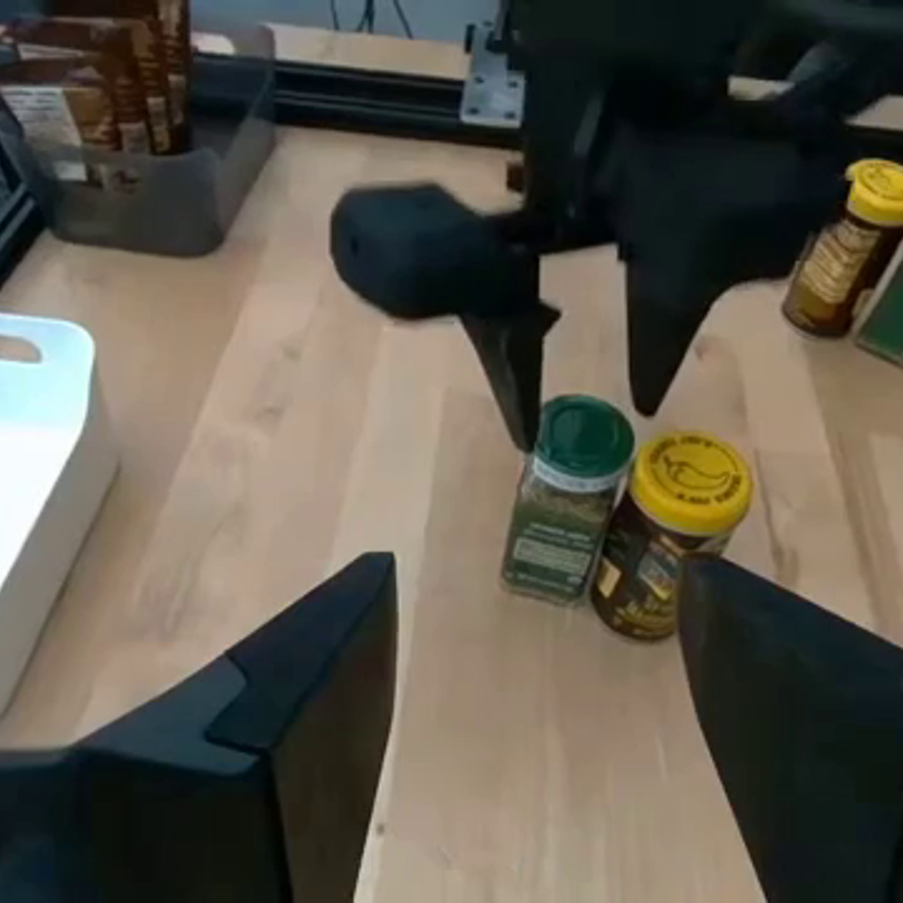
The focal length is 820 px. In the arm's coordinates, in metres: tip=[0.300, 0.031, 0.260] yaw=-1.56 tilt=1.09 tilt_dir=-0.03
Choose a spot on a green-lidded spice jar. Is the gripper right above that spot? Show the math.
Green-lidded spice jar: at (580, 460)
Spot straight below the gripper: below the image
Error right in the image ≈ 0.049 m
Error up in the image ≈ 0.166 m
Image right, in the arm's axes = (cos(yaw), sin(yaw)) = (cos(-1.56), sin(-1.56)) = (0.011, -1.000)
Image up, in the arm's axes = (-sin(yaw), cos(yaw)) = (1.000, 0.011)
Move = error right × image right + error up × image up = 0.049 × (0.011, -1.000) + 0.166 × (1.000, 0.011) = (0.167, -0.047) m
Goal = tip + move = (0.300, 0.031) + (0.167, -0.047) = (0.467, -0.016) m
Length of the move = √(0.167² + (-0.047)²) = 0.173 m
Lined up (within 0.02 m)? 0.173 ≥ 0.02, so no
